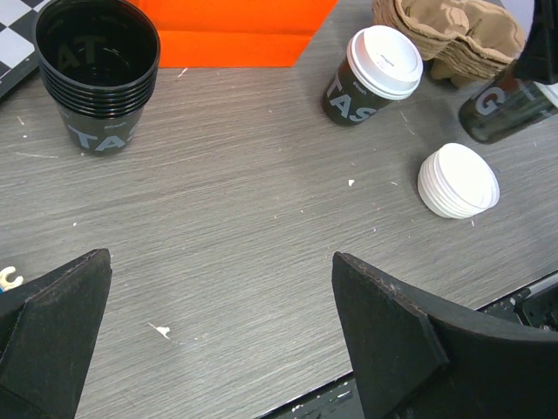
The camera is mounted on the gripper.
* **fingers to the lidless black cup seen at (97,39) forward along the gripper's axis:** 23.4cm
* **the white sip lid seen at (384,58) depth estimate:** 40.2cm
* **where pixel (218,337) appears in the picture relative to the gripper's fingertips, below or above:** below
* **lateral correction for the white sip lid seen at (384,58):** right by 17.3cm
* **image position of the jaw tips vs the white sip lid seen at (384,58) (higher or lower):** lower
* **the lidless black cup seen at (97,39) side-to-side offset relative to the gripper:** left by 10.7cm
